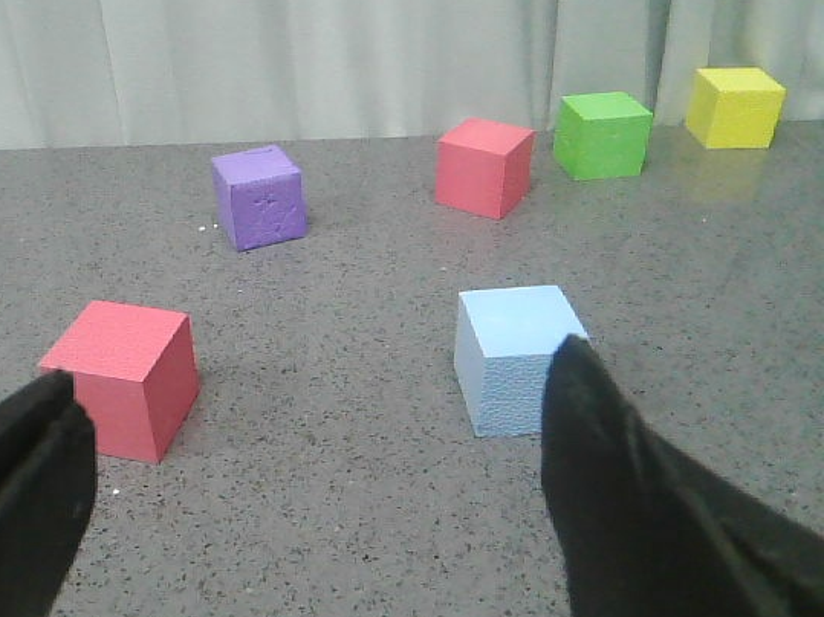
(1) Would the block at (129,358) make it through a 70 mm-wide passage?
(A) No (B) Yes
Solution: (A)
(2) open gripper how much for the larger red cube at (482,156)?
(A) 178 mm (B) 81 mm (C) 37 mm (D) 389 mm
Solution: (B)
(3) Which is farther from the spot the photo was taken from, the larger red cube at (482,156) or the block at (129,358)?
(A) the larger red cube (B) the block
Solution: (A)
